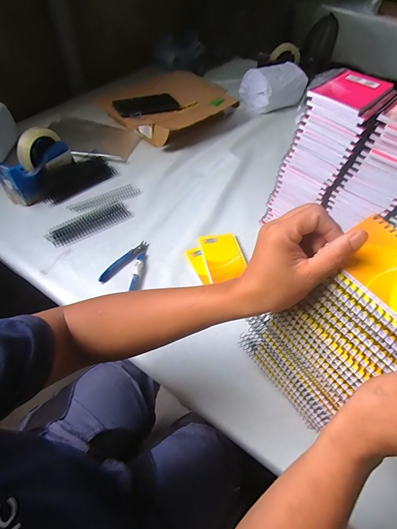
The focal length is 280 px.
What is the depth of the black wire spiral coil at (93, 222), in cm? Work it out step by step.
Edge pixels: (49, 241), (126, 207)
Real size ≈ 17.7 cm
Size in pixels = √((126 − 49)² + (241 − 207)²) = 84 px
Distance = focal length × real size ÷ size in pixels = 280 × 17.7 ÷ 84 = 59.0 cm
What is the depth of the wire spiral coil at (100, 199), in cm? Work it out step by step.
Edge pixels: (72, 212), (138, 188)
Real size ≈ 15.9 cm
Size in pixels = √((138 − 72)² + (212 − 188)²) = 70 px
Distance = focal length × real size ÷ size in pixels = 280 × 15.9 ÷ 70 = 63.6 cm
